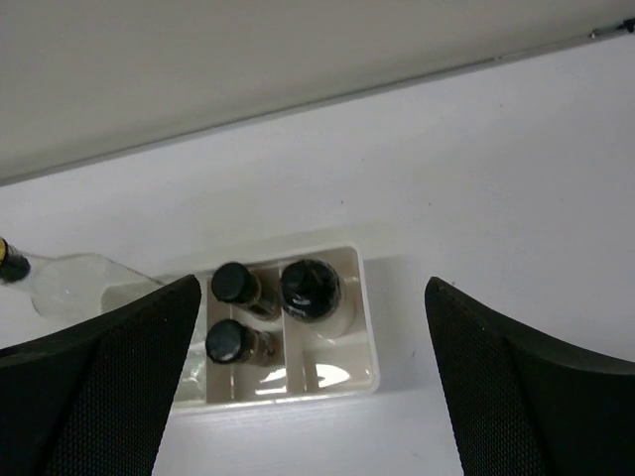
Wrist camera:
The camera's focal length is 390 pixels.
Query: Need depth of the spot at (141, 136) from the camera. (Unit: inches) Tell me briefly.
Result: Its depth is about 24.3in.
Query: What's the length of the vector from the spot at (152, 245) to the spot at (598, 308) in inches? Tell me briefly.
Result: Roughly 21.5in in a straight line.
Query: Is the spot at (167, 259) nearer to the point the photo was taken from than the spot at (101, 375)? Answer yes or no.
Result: no
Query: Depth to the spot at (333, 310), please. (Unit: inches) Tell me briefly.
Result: Depth: 14.0in.
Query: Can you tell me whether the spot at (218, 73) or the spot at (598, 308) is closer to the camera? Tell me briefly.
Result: Closer: the spot at (598, 308)
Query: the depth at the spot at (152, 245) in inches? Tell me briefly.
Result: Estimated at 21.4in.
